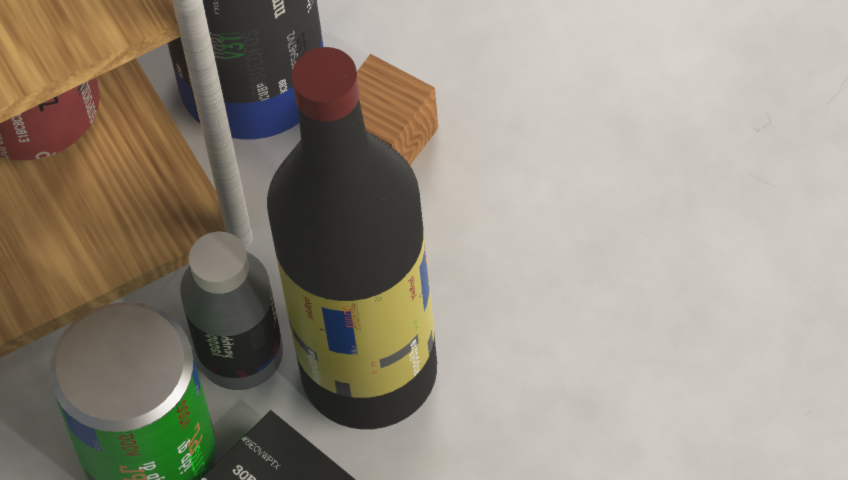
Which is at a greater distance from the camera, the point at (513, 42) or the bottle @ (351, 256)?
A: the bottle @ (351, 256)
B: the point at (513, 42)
B
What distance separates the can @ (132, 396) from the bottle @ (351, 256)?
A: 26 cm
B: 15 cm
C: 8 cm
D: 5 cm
B
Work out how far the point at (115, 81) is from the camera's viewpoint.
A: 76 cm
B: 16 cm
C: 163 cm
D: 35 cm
C
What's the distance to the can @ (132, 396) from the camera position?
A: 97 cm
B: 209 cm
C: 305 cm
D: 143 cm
D
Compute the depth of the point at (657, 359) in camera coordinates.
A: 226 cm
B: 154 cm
B
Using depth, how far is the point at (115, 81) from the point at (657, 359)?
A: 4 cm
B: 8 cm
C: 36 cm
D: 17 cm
C
